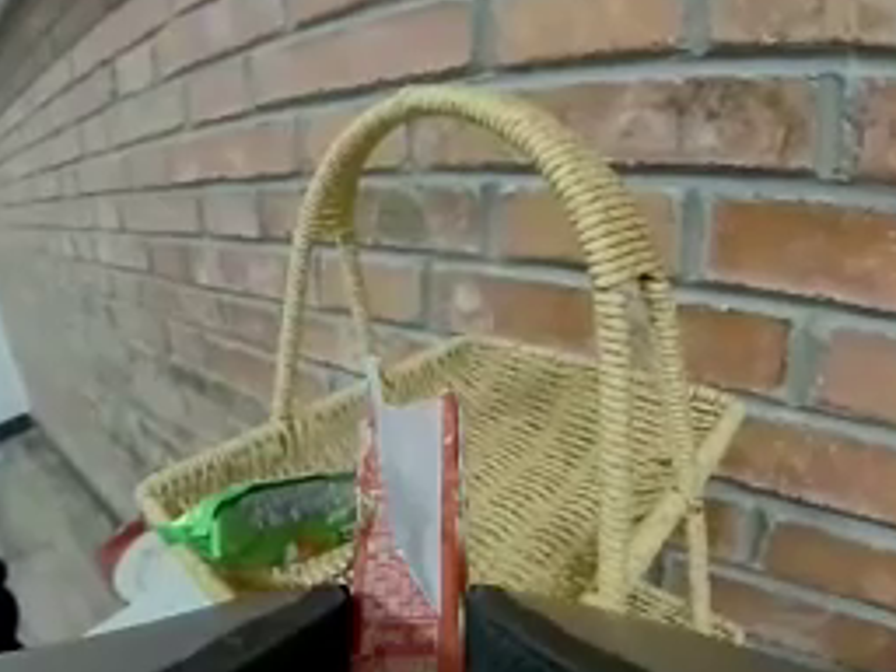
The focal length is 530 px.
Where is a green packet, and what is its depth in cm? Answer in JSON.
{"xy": [246, 530], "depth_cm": 14.6}
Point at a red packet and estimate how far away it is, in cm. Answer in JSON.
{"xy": [407, 565], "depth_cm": 10.5}
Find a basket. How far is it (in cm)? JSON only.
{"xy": [586, 460], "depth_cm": 22.9}
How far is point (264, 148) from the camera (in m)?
0.448
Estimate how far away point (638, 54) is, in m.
0.238
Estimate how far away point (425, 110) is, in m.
0.148
